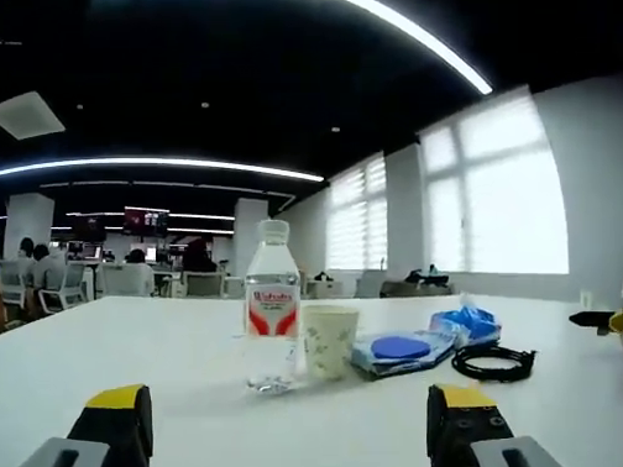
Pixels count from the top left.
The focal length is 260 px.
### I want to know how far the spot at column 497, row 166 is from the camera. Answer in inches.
about 79.6 inches

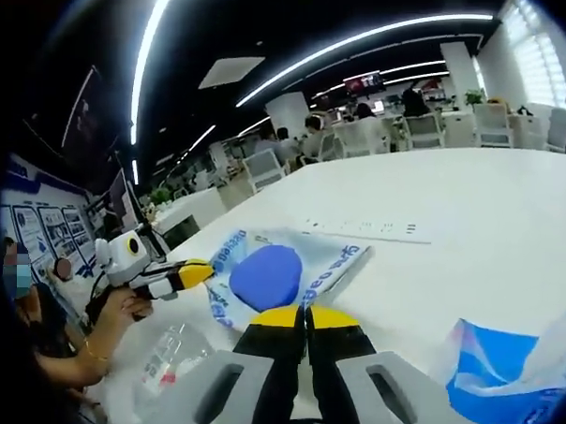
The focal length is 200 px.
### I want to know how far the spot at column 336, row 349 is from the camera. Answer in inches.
about 2.4 inches

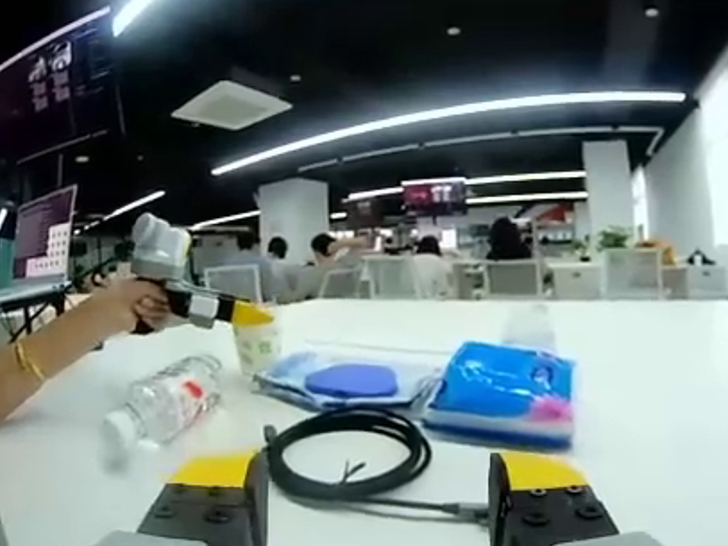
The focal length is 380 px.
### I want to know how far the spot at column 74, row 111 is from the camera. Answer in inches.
about 28.3 inches

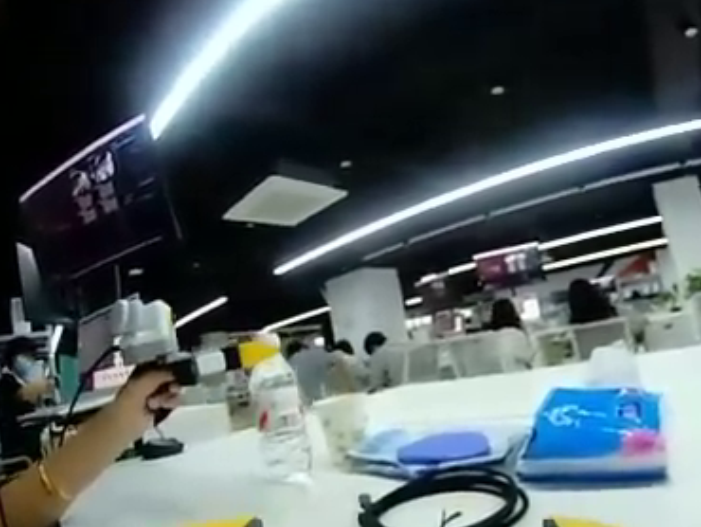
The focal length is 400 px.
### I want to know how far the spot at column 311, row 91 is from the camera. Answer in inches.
about 112.2 inches

